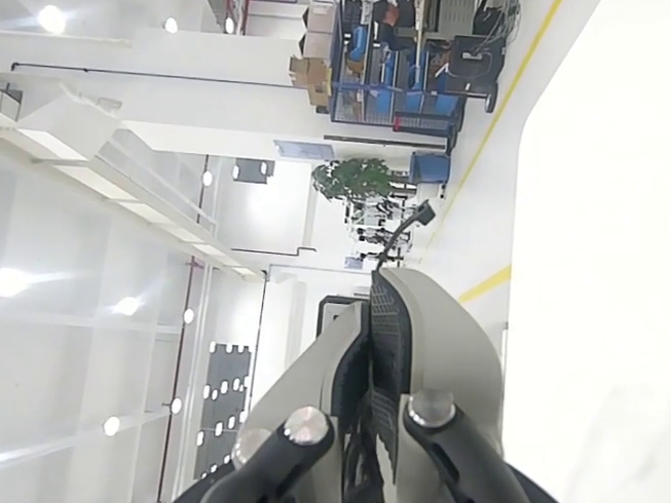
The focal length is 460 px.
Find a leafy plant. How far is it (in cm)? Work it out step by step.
Pixel: (366, 177)
Edge pixels: (312, 179), (390, 179)
Size in pixels = 390 - 312 = 78 px
Actual size: about 101.6 cm
Distance from the camera = focal length * actual size / size in pixels = 460 * 101.6 / 78 = 599.2 cm
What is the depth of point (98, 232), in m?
6.42
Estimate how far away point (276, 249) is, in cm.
808.4
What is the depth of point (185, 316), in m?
8.16
